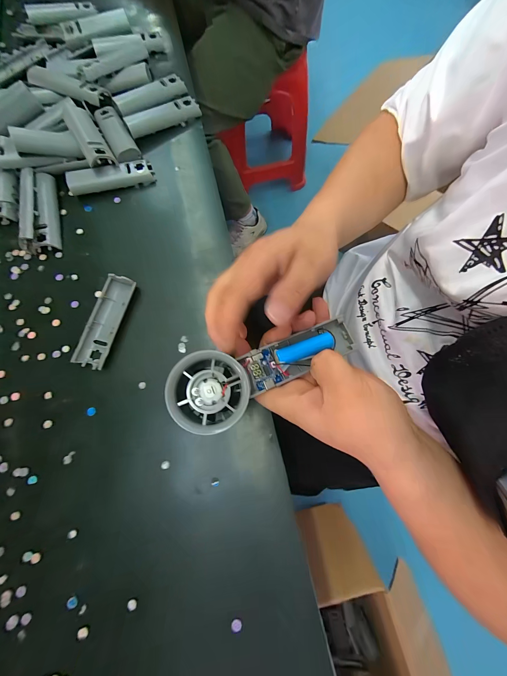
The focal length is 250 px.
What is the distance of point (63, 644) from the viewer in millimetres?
217

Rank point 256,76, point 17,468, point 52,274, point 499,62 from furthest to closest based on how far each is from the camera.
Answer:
point 256,76 → point 52,274 → point 17,468 → point 499,62

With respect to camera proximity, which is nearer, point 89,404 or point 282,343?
point 282,343

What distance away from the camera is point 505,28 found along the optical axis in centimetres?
17.3

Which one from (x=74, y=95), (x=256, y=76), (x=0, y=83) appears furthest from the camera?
(x=256, y=76)

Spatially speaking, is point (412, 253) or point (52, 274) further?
point (52, 274)

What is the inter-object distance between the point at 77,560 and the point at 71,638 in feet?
0.187

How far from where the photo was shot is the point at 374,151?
285 millimetres

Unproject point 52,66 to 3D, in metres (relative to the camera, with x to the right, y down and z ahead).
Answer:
(-0.301, -0.406, 0.378)

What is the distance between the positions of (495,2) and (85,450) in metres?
0.493

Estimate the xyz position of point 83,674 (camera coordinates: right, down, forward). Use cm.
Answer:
(-14.2, 28.1, 21.1)

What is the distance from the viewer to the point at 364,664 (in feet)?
2.245

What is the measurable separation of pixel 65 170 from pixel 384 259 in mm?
426

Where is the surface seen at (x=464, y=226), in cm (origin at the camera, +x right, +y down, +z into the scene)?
(16.2, -8.6, 19.4)

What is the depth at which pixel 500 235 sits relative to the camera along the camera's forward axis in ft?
0.598

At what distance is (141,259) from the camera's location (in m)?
0.318

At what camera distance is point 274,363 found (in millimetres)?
200

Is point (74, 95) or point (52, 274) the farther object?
point (74, 95)

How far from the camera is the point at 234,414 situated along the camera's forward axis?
0.174 m

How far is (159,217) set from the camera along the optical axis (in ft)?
1.089

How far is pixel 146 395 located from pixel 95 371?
61mm

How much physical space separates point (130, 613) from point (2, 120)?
1.961 feet

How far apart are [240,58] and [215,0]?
0.628 ft
